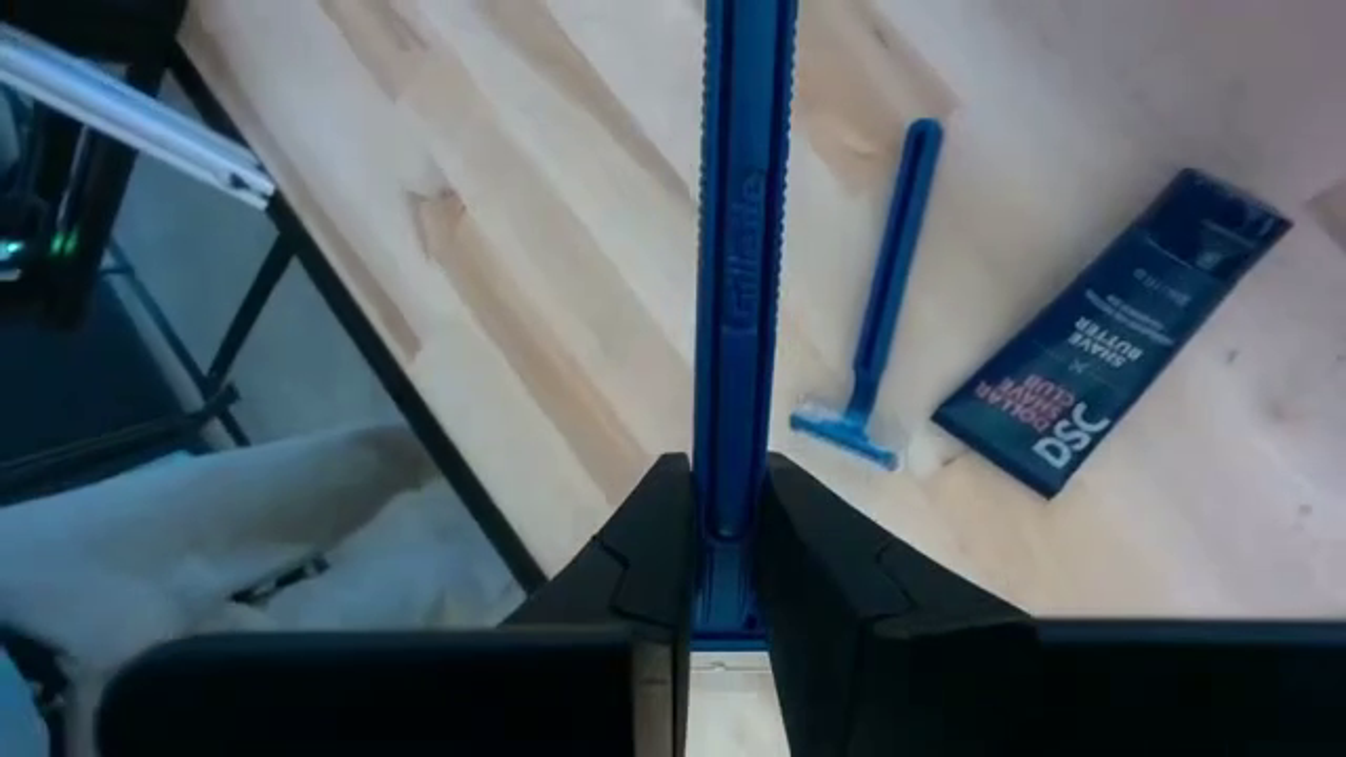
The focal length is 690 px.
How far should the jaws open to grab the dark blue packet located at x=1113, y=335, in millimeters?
The real width of the dark blue packet located at x=1113, y=335 is roughly 33 mm.
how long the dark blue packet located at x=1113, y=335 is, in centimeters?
Measured along its longest side, the dark blue packet located at x=1113, y=335 is about 9.9 cm.
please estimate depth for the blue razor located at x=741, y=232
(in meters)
The z-distance from the camera to the blue razor located at x=741, y=232 is 0.077 m.
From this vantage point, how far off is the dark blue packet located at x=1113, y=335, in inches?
Seen from the camera, the dark blue packet located at x=1113, y=335 lies at a depth of 7.4 in.
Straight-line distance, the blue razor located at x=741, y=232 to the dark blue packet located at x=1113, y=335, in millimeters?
The estimated distance from the dark blue packet located at x=1113, y=335 to the blue razor located at x=741, y=232 is 161 mm.
